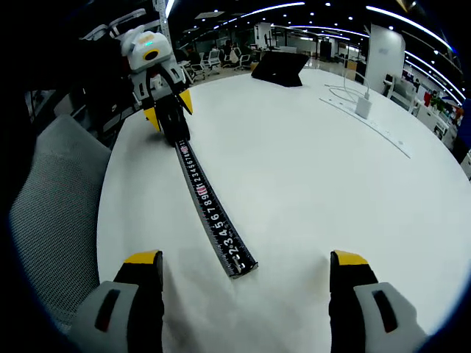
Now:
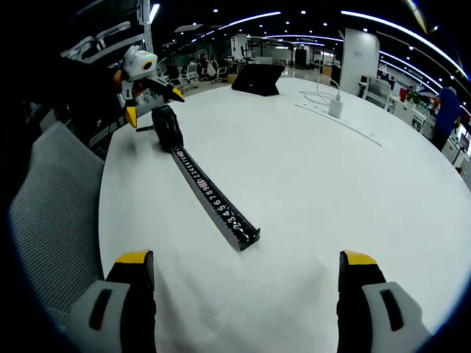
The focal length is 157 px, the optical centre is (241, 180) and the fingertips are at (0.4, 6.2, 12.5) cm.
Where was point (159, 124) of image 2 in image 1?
[162, 116]
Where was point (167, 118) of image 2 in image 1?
[170, 109]
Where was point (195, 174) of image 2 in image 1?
[196, 177]
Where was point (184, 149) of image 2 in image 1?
[189, 144]
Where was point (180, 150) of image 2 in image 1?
[185, 145]
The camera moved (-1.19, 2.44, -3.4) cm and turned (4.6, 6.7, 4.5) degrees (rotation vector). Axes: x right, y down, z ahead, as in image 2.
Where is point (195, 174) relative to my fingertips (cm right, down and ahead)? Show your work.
Same point in image 1: (196, 177)
Lens distortion: small
Without the rotation = (196, 177) rotated by (-4.6, -6.7, -4.5) degrees = (176, 194)
Parallax in y = 194 - 174 = 20 px
Pixels from centre = 194 - 180 = 14 px
Depth = (focal length * move down - pixels from centre * move ahead) / parallax = (157 * 2.44 - 14 * (-3.4)) / 20 = (383.08 - (-47.6)) / 20 = 430.68 / 20 = 21.5 cm
Right of the camera: about -6.6 cm
Down from the camera: about -0.9 cm
From the fingertips = (right, down, depth) - fingertips = (-6.6, -0.9, 21.5) - (0.4, 6.2, 12.5) = (-7.0, -7.1, 9.0) cm
Would the fingertips close on that exact spot? no
